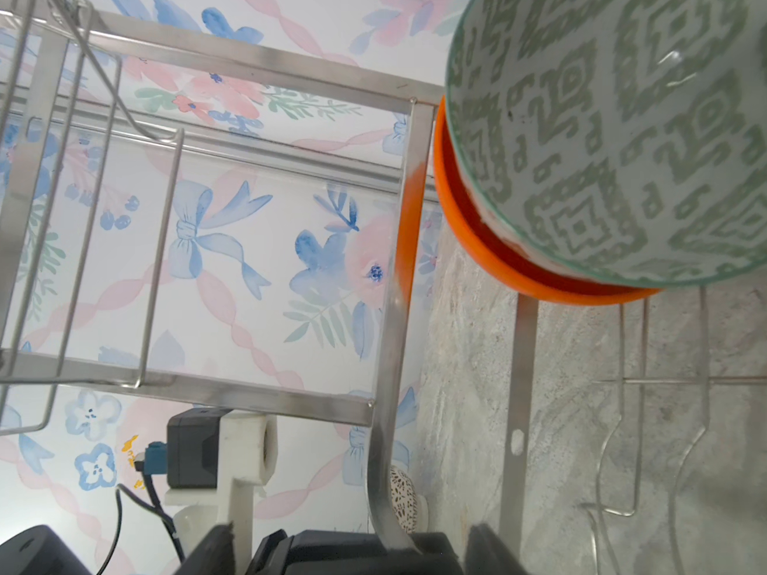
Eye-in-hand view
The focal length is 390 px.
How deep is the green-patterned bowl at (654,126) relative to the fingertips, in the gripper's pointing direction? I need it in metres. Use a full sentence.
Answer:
Depth-wise, along the approach, the green-patterned bowl at (654,126) lies in front of the fingers by 0.100 meters.
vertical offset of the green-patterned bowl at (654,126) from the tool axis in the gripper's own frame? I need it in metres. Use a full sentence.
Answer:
Relative to where the jaws point in the wrist view, the green-patterned bowl at (654,126) is 0.084 meters up.
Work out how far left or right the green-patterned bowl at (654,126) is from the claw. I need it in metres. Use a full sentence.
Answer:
The left/right gap between the gripper fingers and the green-patterned bowl at (654,126) measures 0.117 meters to the right.
